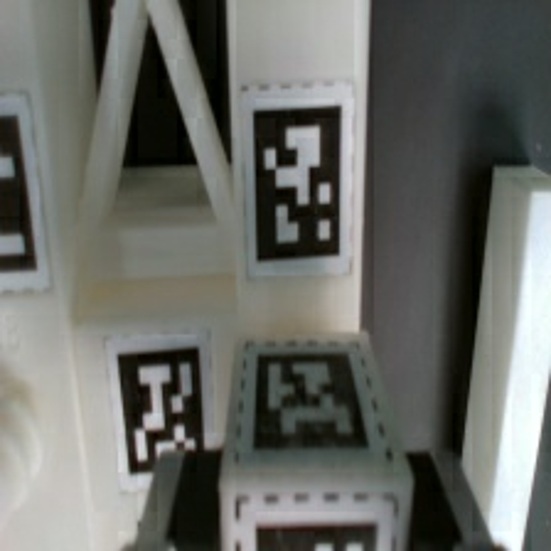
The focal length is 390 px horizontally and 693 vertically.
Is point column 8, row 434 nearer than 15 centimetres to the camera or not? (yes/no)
Yes.
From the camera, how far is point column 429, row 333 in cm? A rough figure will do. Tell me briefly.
Approximately 21 centimetres.
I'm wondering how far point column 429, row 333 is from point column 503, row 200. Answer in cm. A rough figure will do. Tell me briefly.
~5 centimetres
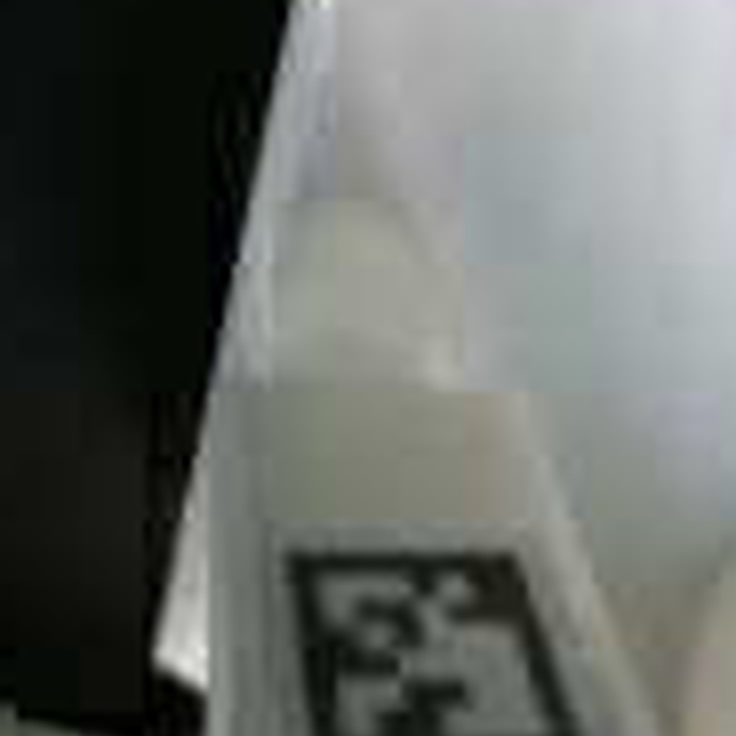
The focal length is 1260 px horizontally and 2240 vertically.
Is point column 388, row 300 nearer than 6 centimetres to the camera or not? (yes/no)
No.
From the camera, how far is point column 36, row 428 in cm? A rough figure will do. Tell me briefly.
Approximately 17 centimetres.
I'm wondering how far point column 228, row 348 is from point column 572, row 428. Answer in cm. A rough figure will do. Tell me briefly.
~5 centimetres
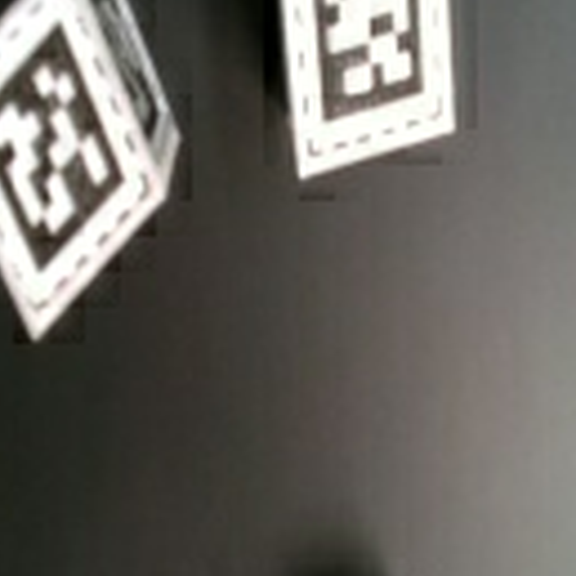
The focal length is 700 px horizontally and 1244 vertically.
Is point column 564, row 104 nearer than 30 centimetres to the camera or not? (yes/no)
Yes.
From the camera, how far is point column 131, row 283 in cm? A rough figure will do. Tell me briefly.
Approximately 17 centimetres.
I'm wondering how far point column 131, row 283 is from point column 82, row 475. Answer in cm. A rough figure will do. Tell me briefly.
~3 centimetres
